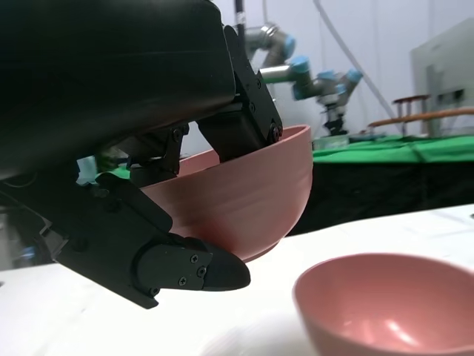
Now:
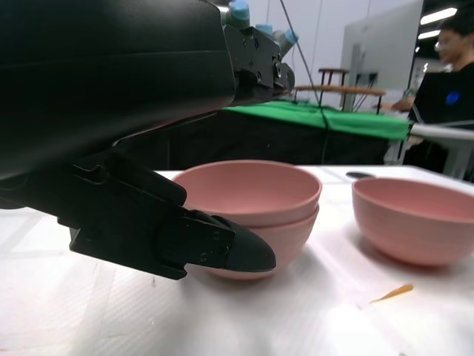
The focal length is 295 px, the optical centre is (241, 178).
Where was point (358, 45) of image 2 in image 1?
[432, 66]
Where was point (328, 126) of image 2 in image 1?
[422, 159]
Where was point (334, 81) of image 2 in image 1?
[414, 109]
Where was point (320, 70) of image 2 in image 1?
[395, 102]
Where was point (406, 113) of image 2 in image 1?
out of view
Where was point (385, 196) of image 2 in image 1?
out of view
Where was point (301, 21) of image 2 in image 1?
[359, 59]
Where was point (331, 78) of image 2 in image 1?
[411, 107]
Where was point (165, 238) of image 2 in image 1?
on the gripper
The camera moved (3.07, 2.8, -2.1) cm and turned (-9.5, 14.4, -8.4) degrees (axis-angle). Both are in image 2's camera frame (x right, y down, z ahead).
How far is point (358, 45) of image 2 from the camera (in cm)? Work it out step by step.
Same point in image 1: (432, 66)
Lens distortion: small
Corrected for the turn = (432, 66) rotated by (9.5, -14.4, 8.4) degrees = (365, 48)
Shift in x = 365 - 358 = 7 px, too small to triangulate
Depth by eye ≈ 161.4 cm
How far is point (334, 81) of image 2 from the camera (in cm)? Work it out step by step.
Same point in image 1: (414, 109)
Lens distortion: small
Corrected for the turn = (414, 109) rotated by (9.5, -14.4, 8.4) degrees = (342, 85)
Shift in x = 342 - 334 = 8 px, too small to triangulate
Depth by eye ≈ 131.3 cm
